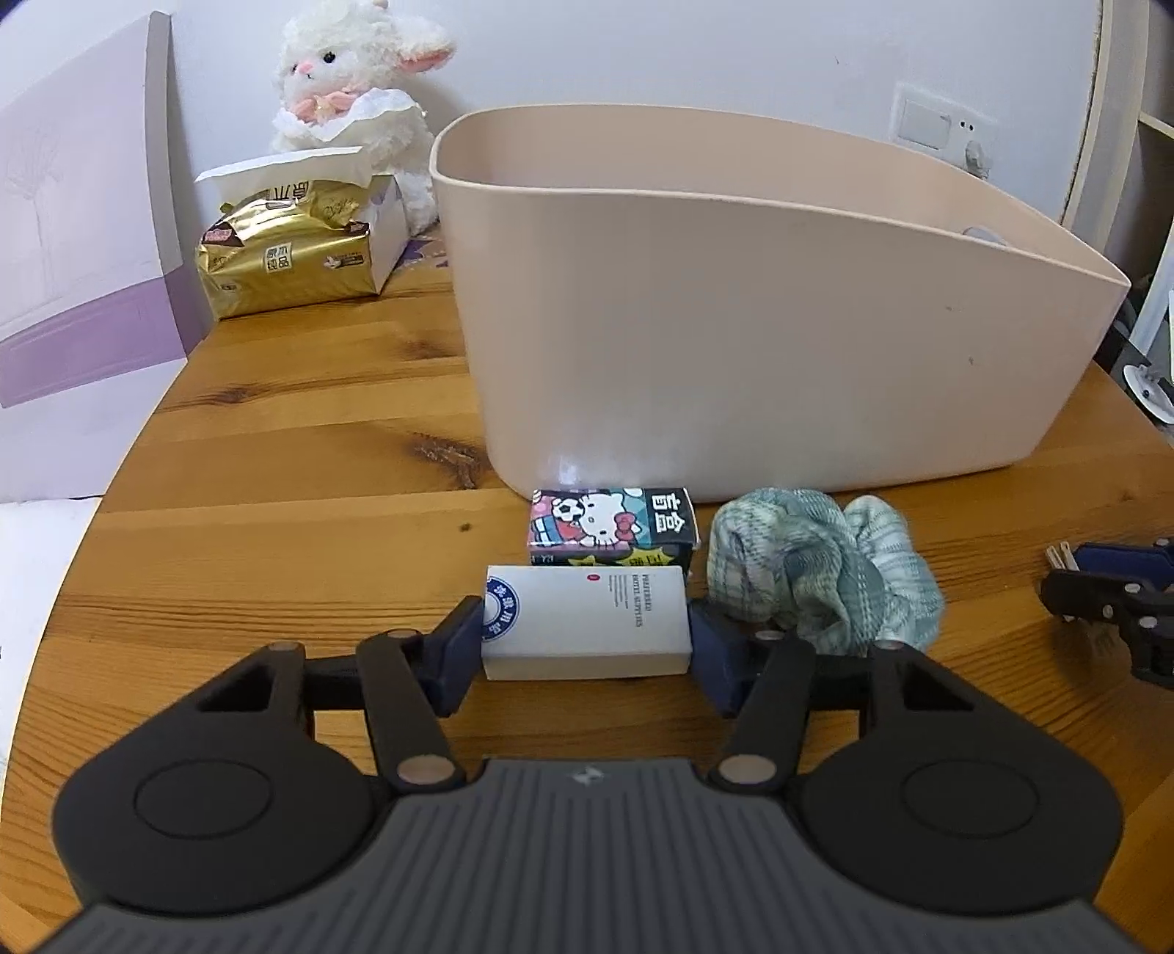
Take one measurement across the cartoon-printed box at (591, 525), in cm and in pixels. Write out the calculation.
Physical span ≈ 5.1 cm
Endpoints: (529, 523), (696, 530)
Span in the image = √((696 − 529)² + (530 − 523)²) = 167 px
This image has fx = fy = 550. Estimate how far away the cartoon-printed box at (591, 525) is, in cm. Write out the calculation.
Distance from the camera = focal length × physical span ÷ span in the image = 550 × 5.1 ÷ 167 = 16.8 cm
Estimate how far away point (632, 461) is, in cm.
16.9
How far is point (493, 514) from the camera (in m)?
0.200
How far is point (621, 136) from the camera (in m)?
0.260
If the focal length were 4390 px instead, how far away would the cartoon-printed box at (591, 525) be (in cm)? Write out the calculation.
Distance from the camera = focal length × physical span ÷ span in the image = 4390 × 5.1 ÷ 167 = 134.1 cm
